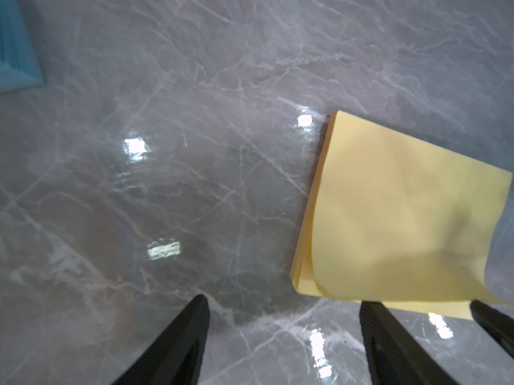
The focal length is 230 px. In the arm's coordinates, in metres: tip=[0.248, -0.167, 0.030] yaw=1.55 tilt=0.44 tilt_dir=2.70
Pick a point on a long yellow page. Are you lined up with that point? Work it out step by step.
Long yellow page: at (405, 205)
Spot straight below the gripper: (279, 283)
Offset right in the image: about 0.058 m
Offset up in the image: about 0.037 m
Image right, in the arm's axes = (cos(yaw), sin(yaw)) = (cos(1.55), sin(1.55)) = (0.021, 1.000)
Image up, in the arm's axes = (-sin(yaw), cos(yaw)) = (-1.000, 0.021)
Move = offset right * image right + offset up * image up = 0.058 * (0.021, 1.000) + 0.037 * (-1.000, 0.021) = (-0.036, 0.059) m
Target = tip + move = (0.248, -0.167) + (-0.036, 0.059) = (0.212, -0.108) m
Distance to move = sqrt((-0.036)^2 + 0.059^2) = 0.069 m
Lined up (within 0.02 m)? 0.069 >= 0.02, so no
